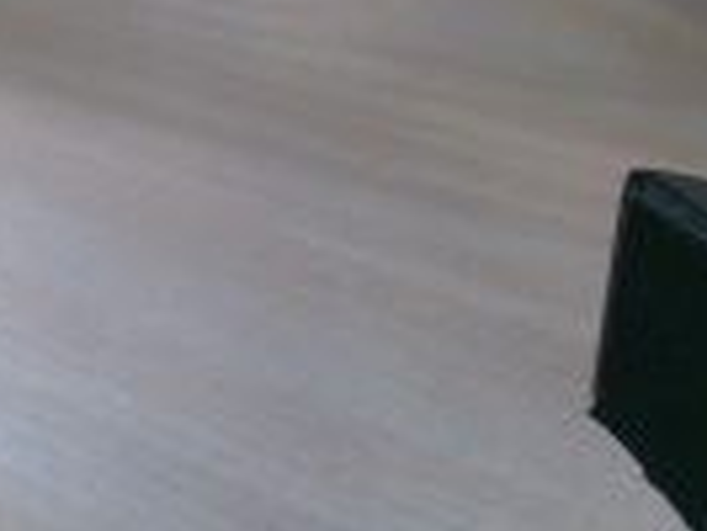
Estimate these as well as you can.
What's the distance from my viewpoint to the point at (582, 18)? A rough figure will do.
19 centimeters
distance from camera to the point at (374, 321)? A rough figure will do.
16 centimeters
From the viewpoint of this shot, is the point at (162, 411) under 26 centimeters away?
Yes
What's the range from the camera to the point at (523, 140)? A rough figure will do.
18 centimeters
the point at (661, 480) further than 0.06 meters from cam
Yes
